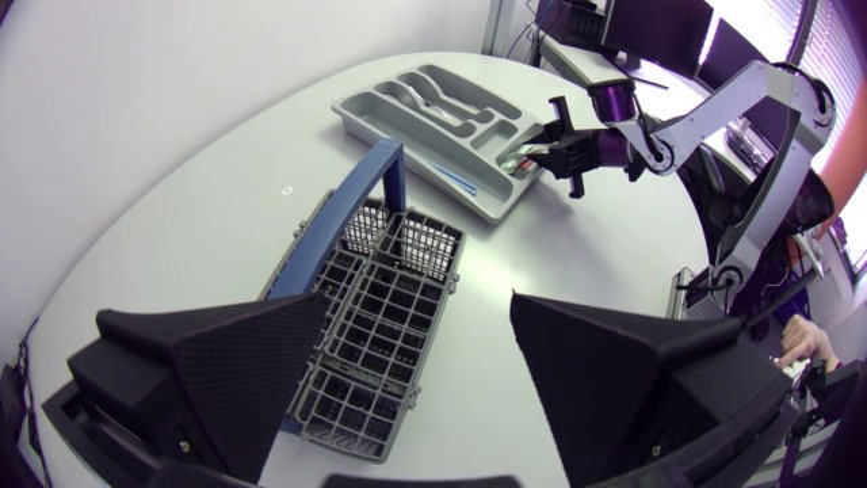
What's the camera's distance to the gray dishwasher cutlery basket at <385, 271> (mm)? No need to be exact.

261

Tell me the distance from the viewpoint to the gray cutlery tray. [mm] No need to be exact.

551

